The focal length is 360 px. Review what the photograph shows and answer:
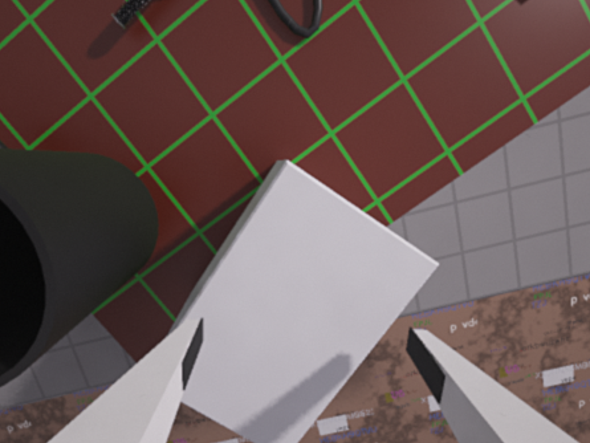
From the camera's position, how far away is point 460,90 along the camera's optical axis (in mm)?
194

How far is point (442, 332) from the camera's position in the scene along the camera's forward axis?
3.205 ft

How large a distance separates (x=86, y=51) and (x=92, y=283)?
0.413 ft

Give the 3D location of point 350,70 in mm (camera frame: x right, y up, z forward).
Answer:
(27, 75, 187)

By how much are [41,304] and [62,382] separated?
78mm

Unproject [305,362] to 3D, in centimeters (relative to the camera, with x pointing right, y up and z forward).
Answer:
(0.3, -4.8, 11.8)

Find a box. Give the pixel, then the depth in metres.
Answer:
(293,308), 0.115 metres

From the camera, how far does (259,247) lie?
0.362 ft

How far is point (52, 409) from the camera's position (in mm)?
920

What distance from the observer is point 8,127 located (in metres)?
0.18

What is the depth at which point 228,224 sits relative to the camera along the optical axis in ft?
0.64

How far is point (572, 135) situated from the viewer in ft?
0.67

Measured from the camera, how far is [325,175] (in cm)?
19.5
